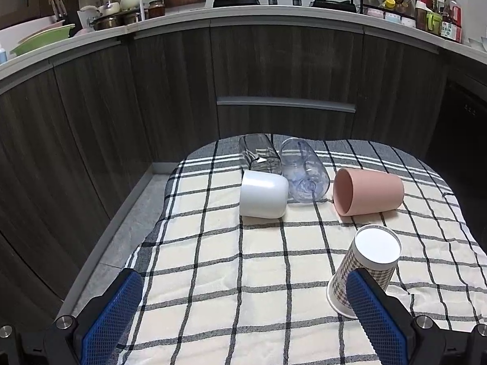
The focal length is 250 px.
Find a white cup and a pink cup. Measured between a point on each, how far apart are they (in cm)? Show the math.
White cup: pixel (263, 190), depth ≈ 33.3 cm
Pink cup: pixel (360, 190), depth ≈ 32.4 cm
Offset in the image plane ≈ 13.8 cm
Depth offset = 33.3 - 32.4 = 0.9 cm
Total distance = √(offset in the image plane² + depth offset²) = √(13.8² + 0.9²) = 13.8 cm
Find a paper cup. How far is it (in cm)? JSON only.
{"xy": [375, 247], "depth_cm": 20.8}
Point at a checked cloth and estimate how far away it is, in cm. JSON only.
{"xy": [234, 353], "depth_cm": 22.0}
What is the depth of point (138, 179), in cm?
112.9
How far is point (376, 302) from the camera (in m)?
0.078
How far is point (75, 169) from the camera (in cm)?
69.5
